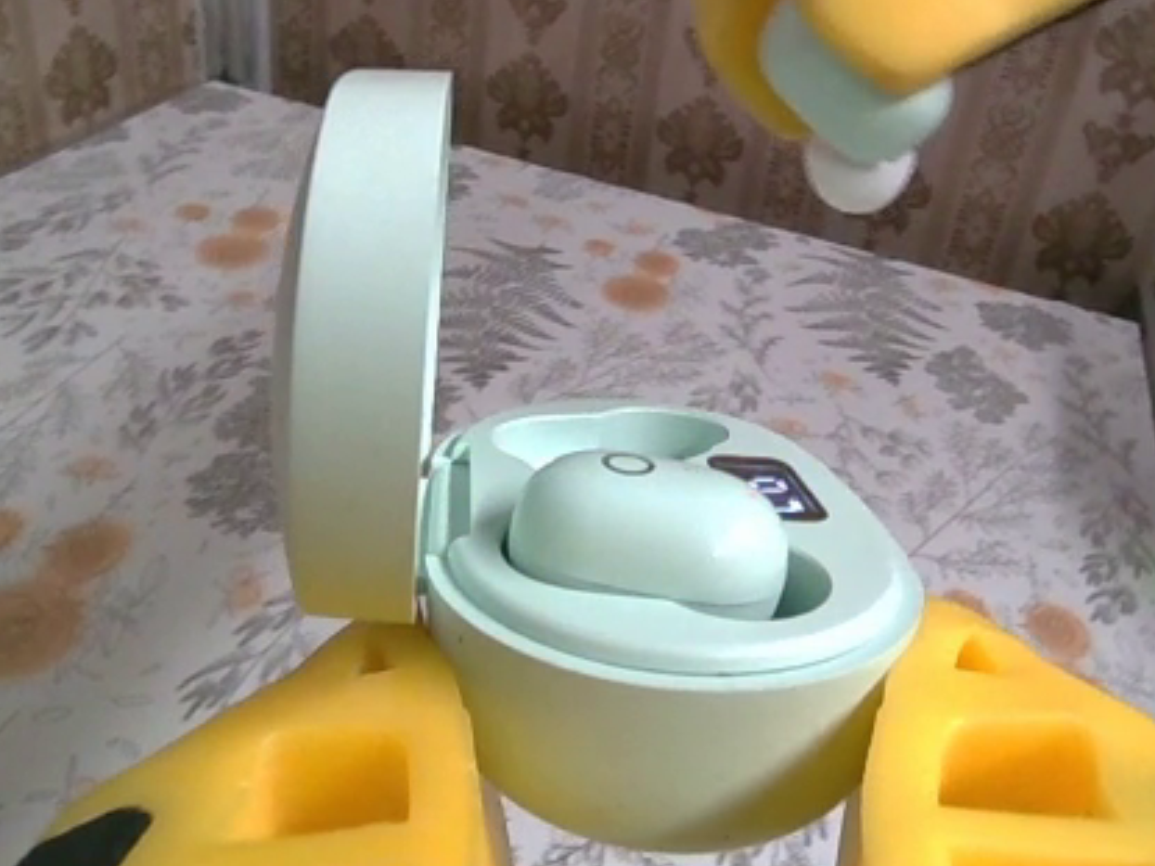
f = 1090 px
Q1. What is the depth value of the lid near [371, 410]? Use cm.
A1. 7.3 cm

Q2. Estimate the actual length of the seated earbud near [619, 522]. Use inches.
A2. 0.8 in

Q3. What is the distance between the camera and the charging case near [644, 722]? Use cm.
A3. 6.9 cm

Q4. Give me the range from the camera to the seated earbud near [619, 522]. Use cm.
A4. 7.6 cm

